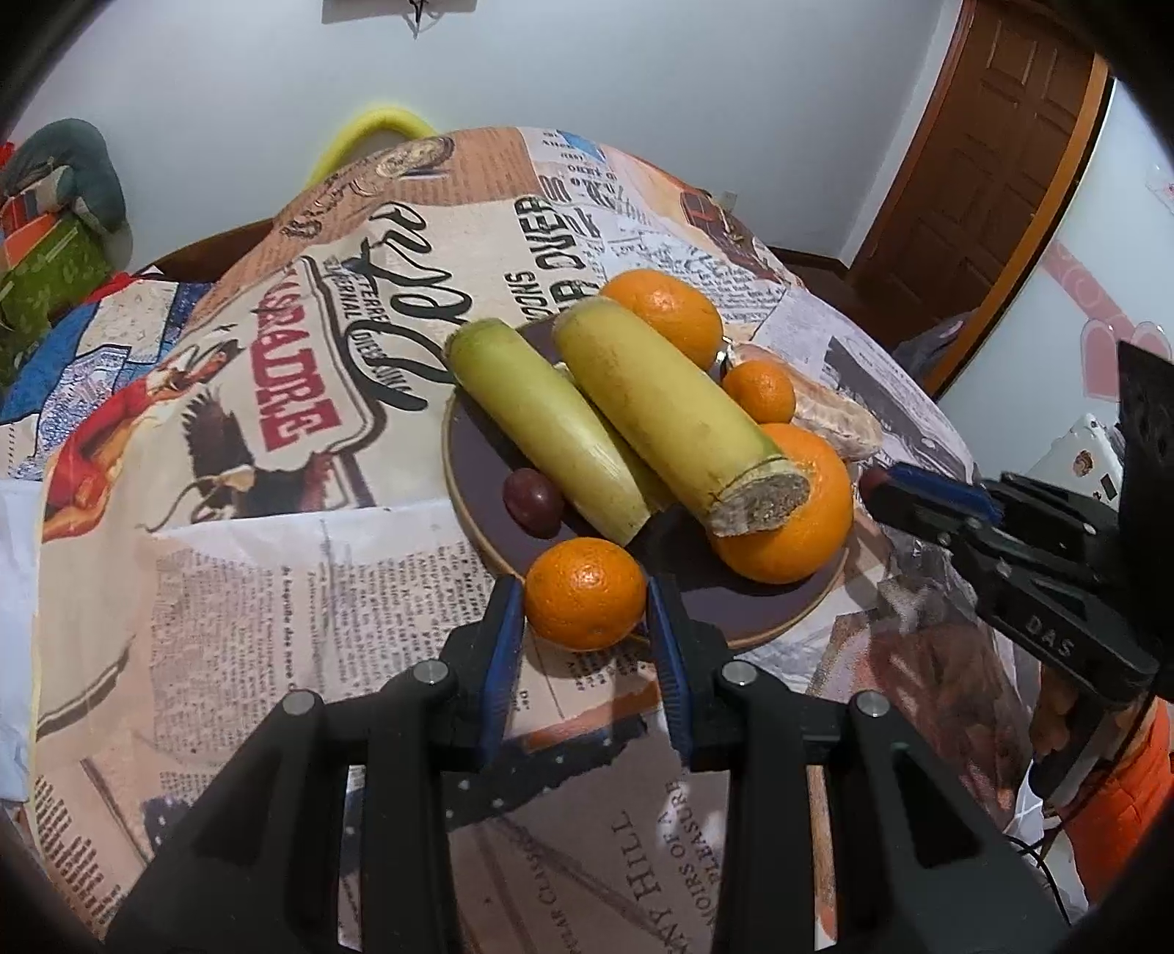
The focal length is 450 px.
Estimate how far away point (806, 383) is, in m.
0.217
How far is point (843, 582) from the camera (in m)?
0.181
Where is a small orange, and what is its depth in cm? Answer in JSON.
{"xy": [585, 593], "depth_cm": 11.2}
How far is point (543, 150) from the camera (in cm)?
44.8
